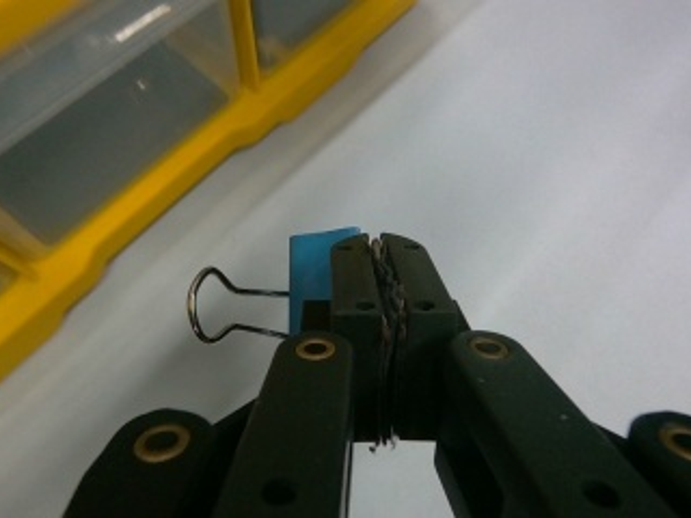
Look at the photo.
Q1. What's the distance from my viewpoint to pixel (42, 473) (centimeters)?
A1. 17.3

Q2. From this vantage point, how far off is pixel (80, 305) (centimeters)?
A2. 19.6

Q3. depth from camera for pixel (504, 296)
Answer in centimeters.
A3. 21.5

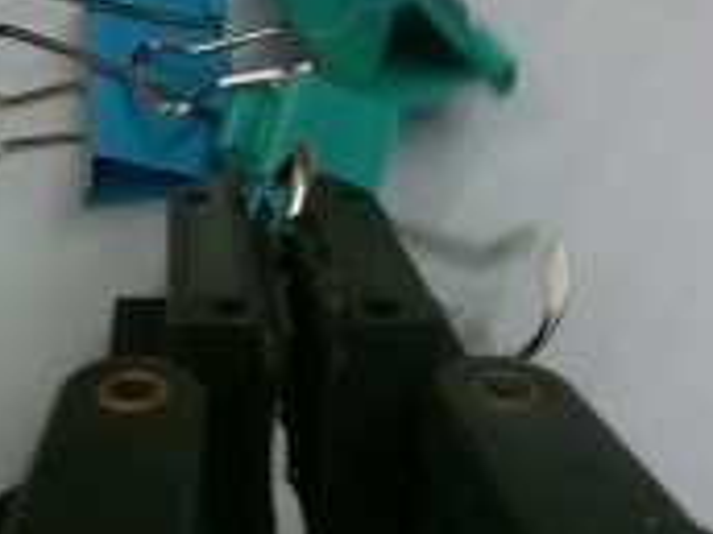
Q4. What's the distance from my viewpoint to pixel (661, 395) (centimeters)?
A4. 14.2

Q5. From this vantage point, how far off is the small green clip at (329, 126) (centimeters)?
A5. 12.2

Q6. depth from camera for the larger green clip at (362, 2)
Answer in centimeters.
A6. 13.5

